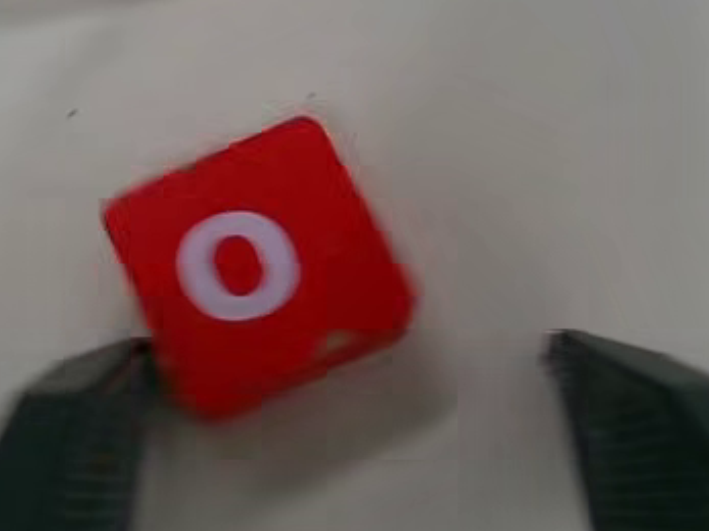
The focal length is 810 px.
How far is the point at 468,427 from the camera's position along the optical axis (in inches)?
4.35

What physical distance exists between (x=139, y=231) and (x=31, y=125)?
0.032m

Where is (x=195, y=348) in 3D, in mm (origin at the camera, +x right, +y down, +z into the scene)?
(-20, 10, 101)

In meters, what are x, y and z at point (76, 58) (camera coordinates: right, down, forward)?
(-0.043, -0.032, 0.125)

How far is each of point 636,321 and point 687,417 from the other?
43 mm

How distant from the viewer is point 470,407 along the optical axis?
11.2 centimetres

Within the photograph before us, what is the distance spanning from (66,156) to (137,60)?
19 millimetres

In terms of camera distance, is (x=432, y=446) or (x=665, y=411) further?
(x=432, y=446)

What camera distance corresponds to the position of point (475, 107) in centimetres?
12.5

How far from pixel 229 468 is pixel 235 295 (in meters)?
0.024

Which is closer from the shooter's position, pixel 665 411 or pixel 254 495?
pixel 665 411

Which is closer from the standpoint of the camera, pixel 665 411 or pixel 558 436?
pixel 665 411

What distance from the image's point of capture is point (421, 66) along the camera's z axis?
0.128m

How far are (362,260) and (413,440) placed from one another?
2.6 centimetres

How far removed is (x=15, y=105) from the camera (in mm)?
123

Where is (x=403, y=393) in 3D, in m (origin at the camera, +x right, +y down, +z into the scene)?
(0.007, 0.018, 0.113)

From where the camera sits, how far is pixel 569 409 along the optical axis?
0.100 m

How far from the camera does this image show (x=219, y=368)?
10.0cm

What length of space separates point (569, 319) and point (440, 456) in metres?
0.027

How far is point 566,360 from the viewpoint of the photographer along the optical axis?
10.2 centimetres

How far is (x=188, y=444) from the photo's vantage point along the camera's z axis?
0.109 meters
